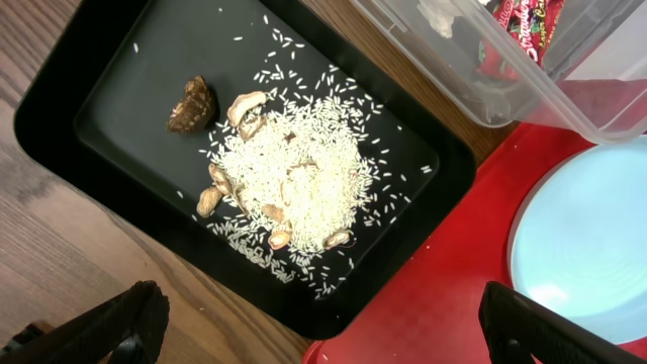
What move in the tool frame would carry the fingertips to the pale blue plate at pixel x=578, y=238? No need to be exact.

Right by 22cm, down by 10cm, forward by 16cm.

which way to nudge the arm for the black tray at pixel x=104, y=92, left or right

left

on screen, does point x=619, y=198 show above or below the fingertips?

Above.

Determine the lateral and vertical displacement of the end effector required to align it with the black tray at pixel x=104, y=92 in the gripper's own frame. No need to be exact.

Left by 16cm, up by 3cm.

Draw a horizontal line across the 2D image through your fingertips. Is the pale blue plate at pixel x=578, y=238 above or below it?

Above.

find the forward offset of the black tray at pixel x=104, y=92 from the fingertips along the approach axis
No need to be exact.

Approximately 18cm.

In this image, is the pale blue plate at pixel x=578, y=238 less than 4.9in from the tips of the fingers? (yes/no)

No

